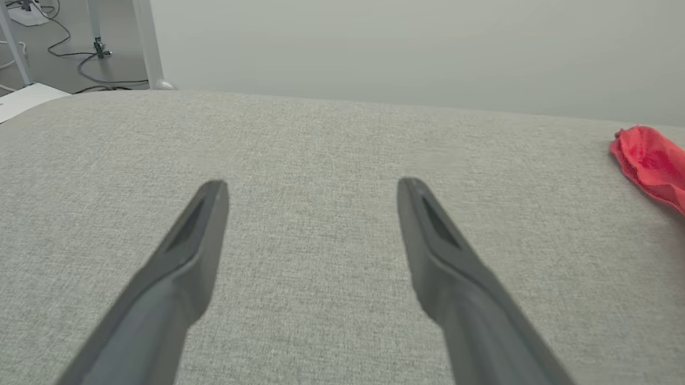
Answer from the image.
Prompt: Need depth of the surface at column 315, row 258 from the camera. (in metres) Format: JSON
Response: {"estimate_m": 0.223}

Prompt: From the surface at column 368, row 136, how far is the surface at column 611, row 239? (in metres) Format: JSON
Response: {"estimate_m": 0.164}

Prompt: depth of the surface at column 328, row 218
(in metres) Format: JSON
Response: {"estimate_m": 0.246}

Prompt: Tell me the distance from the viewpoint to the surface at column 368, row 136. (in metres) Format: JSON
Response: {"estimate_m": 0.327}

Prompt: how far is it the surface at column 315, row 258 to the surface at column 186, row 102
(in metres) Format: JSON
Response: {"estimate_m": 0.222}

